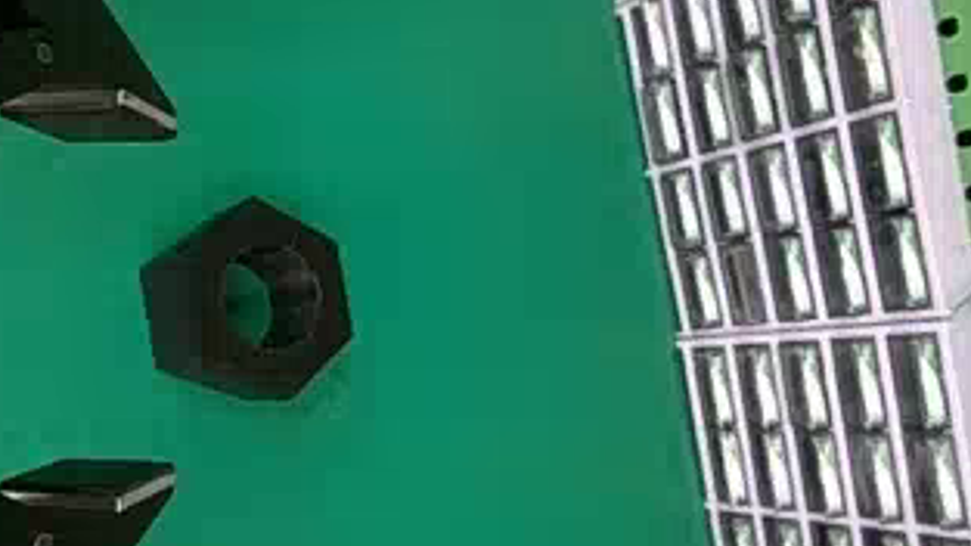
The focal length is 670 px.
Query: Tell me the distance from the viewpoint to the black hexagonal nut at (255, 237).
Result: 12.4 in
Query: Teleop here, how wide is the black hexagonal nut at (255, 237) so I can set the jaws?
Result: 3.6 in
